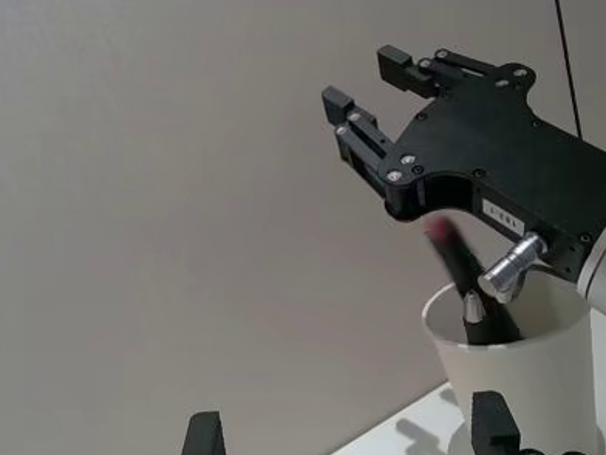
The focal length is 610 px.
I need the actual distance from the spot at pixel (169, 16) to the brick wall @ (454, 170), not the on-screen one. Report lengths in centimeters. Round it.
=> I don't see a brick wall.
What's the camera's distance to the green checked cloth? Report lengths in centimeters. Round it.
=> This photo doesn't show any green checked cloth.
Give me the depth of the plain white tapered paper cup. Report lengths in centimeters. Round it.
=> 29 centimeters
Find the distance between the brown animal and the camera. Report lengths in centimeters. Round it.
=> No brown animal in view, so I can't say.
